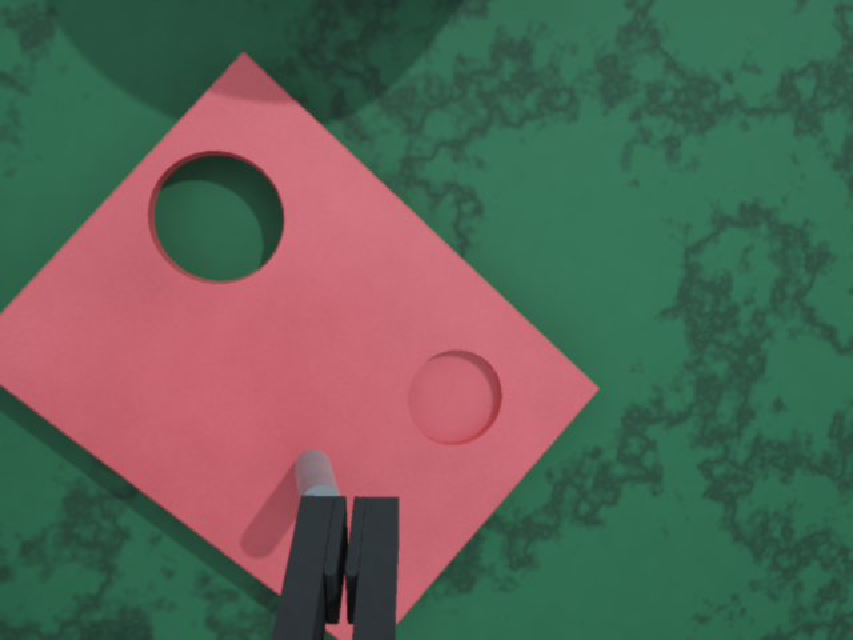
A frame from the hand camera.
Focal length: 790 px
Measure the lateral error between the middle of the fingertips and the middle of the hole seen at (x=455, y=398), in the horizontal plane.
3.9 cm
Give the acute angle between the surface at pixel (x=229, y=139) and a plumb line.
90 deg
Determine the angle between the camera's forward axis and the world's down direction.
14 deg
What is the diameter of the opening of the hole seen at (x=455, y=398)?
2.7 cm
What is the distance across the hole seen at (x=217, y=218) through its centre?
3.3 cm
